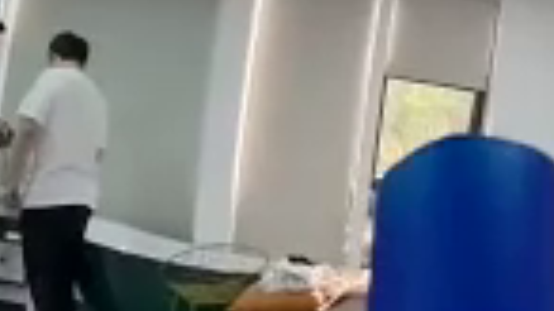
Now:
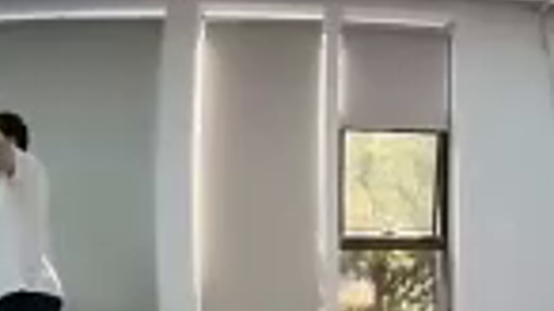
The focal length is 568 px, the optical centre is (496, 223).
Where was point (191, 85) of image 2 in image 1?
[249, 17]
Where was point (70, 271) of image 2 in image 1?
[113, 177]
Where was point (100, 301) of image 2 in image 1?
[139, 208]
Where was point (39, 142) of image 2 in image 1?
[98, 55]
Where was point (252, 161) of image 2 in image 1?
[298, 96]
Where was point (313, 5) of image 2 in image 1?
out of view
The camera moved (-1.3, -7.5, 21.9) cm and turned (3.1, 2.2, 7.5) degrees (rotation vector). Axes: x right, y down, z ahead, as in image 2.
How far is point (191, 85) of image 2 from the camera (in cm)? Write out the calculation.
Match in image 1: (249, 17)
Lens distortion: too large to triangulate
Depth by eye ≈ 333.6 cm
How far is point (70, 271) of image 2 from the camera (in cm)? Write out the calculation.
Match in image 1: (113, 177)
Lens distortion: too large to triangulate
Depth by eye ≈ 312.3 cm
